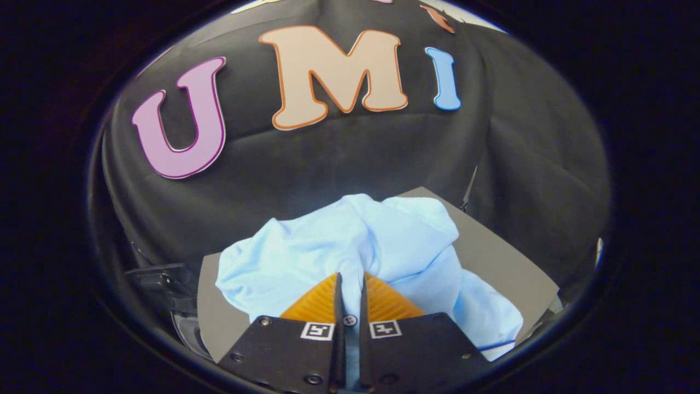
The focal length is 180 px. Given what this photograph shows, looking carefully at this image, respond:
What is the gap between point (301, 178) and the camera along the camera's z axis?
1.389ft

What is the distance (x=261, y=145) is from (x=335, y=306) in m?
0.374

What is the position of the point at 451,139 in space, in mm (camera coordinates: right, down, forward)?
(363, -278, 558)

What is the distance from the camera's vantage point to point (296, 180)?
0.419 m

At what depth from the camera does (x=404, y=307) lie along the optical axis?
85mm

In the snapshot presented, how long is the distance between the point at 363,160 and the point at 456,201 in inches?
24.87

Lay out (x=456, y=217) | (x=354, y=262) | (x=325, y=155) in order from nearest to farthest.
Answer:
(x=354, y=262) < (x=456, y=217) < (x=325, y=155)

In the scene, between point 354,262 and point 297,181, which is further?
point 297,181

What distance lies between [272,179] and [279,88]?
0.240 meters

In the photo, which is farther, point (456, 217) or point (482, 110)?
point (482, 110)

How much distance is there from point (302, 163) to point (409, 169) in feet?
1.121

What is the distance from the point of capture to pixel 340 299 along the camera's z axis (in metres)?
0.102

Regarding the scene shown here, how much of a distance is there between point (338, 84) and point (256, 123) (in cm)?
19.8

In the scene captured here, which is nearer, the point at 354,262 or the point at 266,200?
the point at 354,262

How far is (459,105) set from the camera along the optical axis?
1.551ft

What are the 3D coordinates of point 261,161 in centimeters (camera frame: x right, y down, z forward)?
(-20.8, -10.9, 35.2)

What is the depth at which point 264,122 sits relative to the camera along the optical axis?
0.301m

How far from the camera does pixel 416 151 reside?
525 millimetres

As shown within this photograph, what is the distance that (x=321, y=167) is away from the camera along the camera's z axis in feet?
1.403

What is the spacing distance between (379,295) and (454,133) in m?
0.677

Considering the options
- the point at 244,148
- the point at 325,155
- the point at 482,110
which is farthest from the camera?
the point at 482,110

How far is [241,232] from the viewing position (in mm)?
430

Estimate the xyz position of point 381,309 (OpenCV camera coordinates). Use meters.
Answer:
(0.016, 0.069, 0.085)
